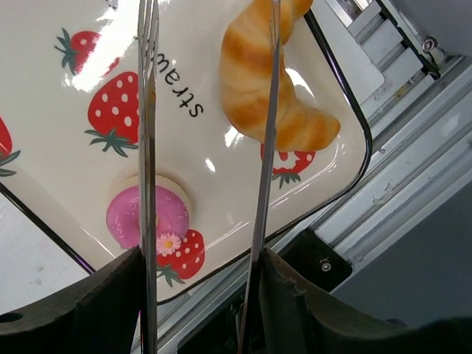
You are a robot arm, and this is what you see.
- The doughnut @ (173, 203) is the destination. Which way should the strawberry-print tray @ (32, 79) be pushed: left or right?
- right
- For the doughnut @ (173, 203), the stationary target, which direction must the croissant @ (307, 128) be moved horizontally in the image?
- left
- Should the doughnut @ (173, 203) go down or up in the frame in order to reach the strawberry-print tray @ (32, 79)?
- up
